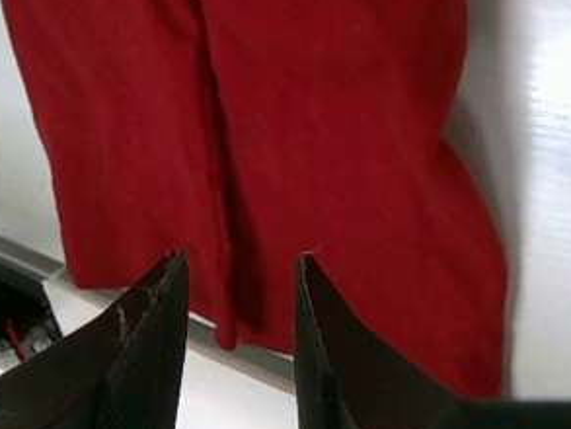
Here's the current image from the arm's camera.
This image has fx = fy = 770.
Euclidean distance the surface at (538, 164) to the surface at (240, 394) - 0.202 m.
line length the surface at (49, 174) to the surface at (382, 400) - 0.347 m.
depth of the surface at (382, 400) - 0.080 m.
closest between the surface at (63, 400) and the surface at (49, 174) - The surface at (63, 400).
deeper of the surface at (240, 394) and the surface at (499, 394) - The surface at (240, 394).
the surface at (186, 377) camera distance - 0.383 m.
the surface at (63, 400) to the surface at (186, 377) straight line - 0.311 m.
